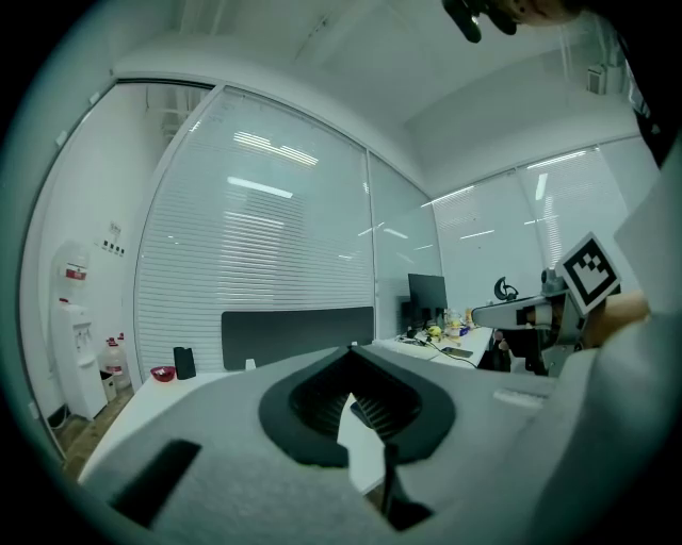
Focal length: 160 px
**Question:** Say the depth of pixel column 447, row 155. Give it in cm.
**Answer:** 161.3 cm.

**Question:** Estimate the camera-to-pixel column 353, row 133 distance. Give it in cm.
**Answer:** 113.5 cm.

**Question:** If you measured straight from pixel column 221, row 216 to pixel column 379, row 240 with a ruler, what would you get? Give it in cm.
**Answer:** 96.6 cm.

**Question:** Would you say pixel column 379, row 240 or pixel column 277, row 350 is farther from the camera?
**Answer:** Pixel column 379, row 240.

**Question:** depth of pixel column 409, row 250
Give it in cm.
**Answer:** 136.0 cm.

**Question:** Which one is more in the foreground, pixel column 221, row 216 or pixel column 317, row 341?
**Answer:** Pixel column 221, row 216.

